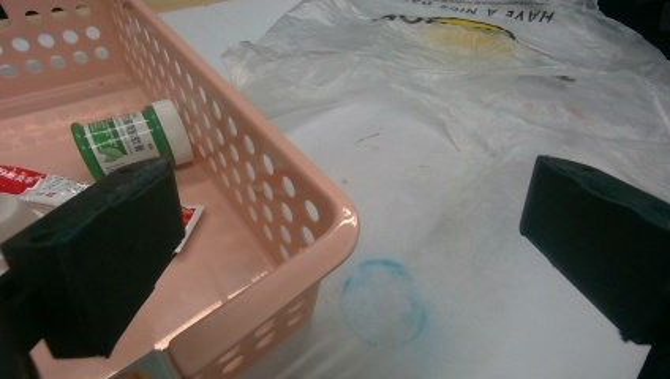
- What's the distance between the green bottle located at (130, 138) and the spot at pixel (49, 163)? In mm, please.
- ~74 mm.
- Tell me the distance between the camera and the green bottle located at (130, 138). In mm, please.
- ~192 mm.
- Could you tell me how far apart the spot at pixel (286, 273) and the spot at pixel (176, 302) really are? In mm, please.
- ~102 mm.
